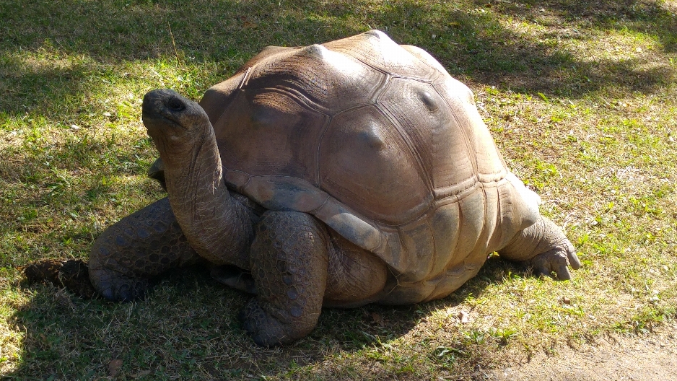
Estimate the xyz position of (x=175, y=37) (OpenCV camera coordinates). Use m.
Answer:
(-1.60, -1.50, 6.71)

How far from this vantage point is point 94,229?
4296 millimetres

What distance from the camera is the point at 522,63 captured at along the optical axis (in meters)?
7.47

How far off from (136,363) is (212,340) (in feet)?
1.29

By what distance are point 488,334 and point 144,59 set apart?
406cm

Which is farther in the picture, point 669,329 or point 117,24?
point 117,24

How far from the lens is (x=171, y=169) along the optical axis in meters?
3.20

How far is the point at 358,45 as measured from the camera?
4.13 meters

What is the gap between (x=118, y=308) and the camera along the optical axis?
362cm

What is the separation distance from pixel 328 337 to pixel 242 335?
1.54 feet

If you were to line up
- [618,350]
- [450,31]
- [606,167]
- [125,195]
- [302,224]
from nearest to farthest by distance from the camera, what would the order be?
[302,224], [618,350], [125,195], [606,167], [450,31]

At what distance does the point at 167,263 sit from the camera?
381 cm

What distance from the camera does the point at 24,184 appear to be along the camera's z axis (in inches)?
181

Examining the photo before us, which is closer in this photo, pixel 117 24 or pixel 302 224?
pixel 302 224

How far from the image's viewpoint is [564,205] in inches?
210

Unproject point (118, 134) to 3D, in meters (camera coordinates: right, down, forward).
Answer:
(-1.71, -0.43, 5.29)

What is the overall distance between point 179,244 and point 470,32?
534 cm

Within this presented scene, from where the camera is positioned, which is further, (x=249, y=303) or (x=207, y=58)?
(x=207, y=58)

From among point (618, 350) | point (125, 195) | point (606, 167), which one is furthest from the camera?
point (606, 167)

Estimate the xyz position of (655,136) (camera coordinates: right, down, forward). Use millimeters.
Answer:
(3017, -518, 6459)

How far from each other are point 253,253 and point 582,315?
2090 mm

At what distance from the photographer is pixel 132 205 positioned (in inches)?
181

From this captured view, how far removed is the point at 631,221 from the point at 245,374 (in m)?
3.36
